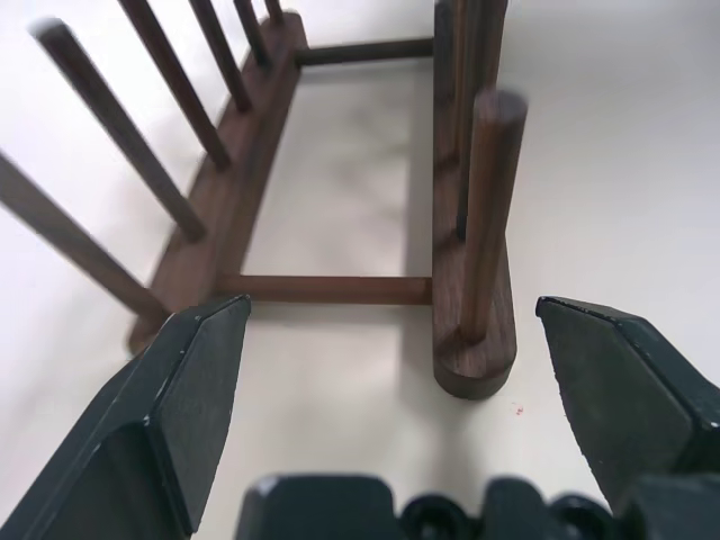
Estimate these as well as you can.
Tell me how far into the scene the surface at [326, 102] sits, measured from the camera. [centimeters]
Depth: 21.9 centimeters.
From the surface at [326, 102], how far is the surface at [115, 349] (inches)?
They're about 5.8 inches apart.
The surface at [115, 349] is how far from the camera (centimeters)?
That's 15.8 centimeters.
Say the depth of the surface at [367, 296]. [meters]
I'd estimate 0.148 meters.
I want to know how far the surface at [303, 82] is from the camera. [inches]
It's 9.2 inches away.
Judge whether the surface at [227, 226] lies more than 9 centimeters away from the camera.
Yes.
